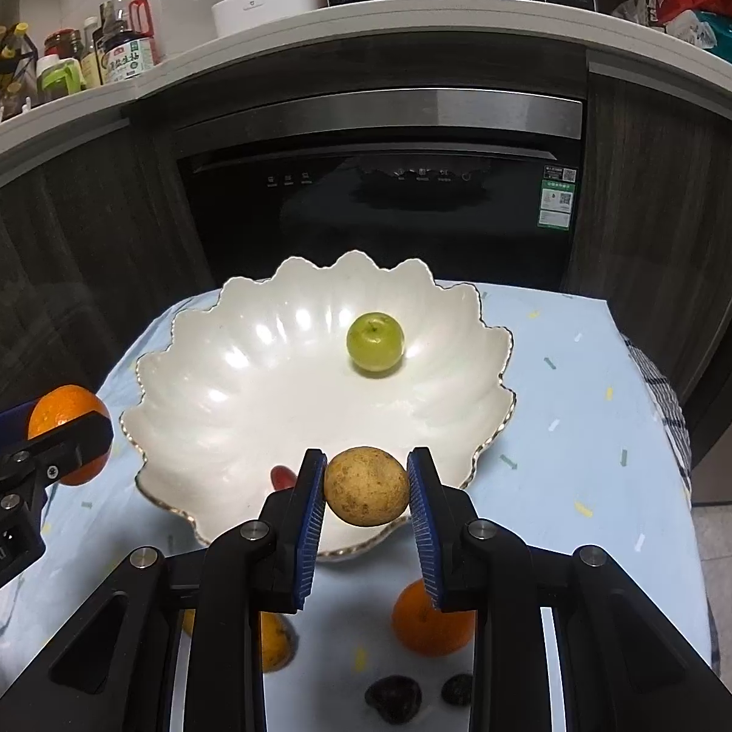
Prompt: Suppose a cable pulls the brownish-yellow round fruit at (367, 490) and the green fruit at (374, 342) toward the lens at the same speed. Does the green fruit at (374, 342) arrive first?
[A] no
[B] yes
Response: A

Prompt: Does `assert z(the yellow-orange fruit at (276, 641)) <= z(the green fruit at (374, 342))` pass, with z the distance along the camera's optical axis?
[A] yes
[B] no
Response: A

Prompt: Towing the yellow-orange fruit at (276, 641) and the brownish-yellow round fruit at (367, 490) away from the lens together, is the brownish-yellow round fruit at (367, 490) the trailing one?
[A] yes
[B] no
Response: A

